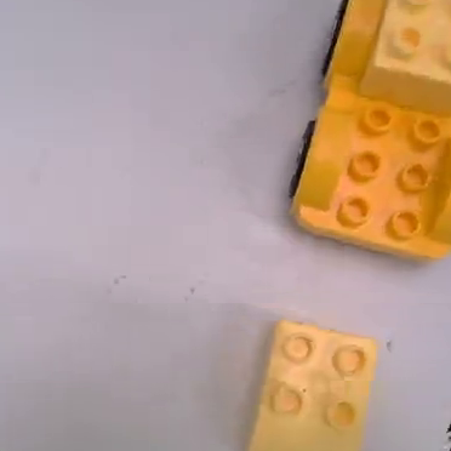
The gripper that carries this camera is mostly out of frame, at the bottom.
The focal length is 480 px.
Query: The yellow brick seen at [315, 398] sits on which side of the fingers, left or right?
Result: Looks like right.
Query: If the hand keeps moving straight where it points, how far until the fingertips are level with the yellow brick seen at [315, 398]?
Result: 1.7 inches from the fingertips.
